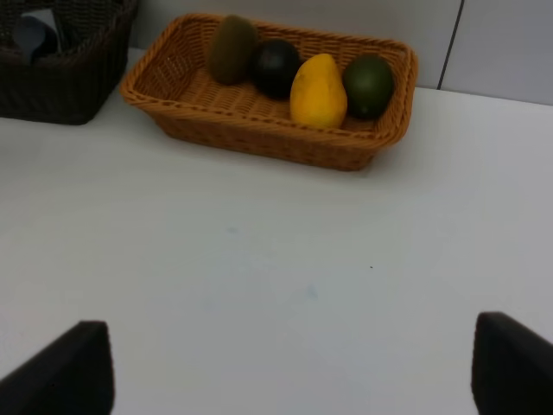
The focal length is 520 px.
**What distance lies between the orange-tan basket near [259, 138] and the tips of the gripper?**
44.4 cm.

